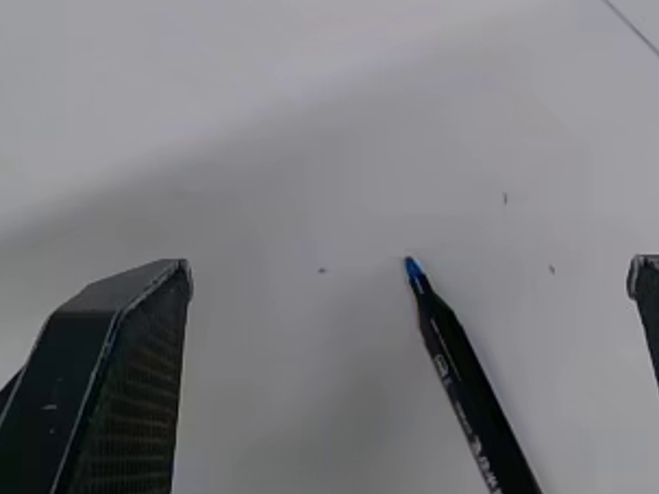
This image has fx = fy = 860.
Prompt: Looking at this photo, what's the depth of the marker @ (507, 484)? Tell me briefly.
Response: Estimated at 21.8 cm.

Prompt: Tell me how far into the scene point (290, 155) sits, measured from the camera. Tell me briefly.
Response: About 25.2 cm from the camera.

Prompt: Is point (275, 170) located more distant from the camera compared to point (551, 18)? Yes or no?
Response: no

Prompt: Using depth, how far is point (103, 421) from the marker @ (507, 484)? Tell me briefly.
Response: Best guess: 16.9 cm.

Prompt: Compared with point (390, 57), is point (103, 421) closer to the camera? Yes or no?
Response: yes

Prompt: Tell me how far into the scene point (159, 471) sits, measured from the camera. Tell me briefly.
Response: 8.3 cm, roughly.

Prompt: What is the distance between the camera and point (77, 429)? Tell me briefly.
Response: It's about 6.4 cm away.

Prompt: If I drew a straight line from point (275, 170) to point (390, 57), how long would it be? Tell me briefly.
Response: Around 6.6 cm, point to point.

